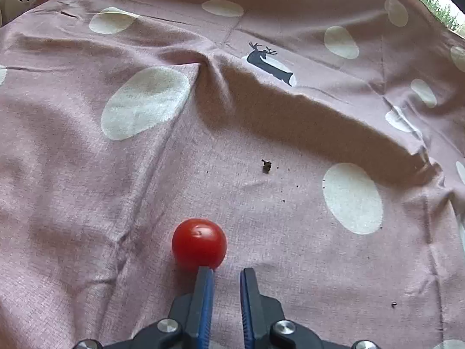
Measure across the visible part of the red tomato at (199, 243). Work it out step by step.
Real span: about 2.7 cm
Endpoints: (172, 243), (226, 243)
Span in the image = 226 - 172 = 54 px
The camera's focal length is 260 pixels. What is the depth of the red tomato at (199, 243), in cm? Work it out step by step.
Distance from the camera = focal length * real span / span in the image = 260 * 2.7 / 54 = 13.0 cm
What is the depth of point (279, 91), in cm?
19.7
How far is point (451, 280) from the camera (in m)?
0.164
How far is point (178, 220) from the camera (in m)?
0.152
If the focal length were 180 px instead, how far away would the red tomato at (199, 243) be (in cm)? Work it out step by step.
Distance from the camera = focal length * real span / span in the image = 180 * 2.7 / 54 = 9.0 cm
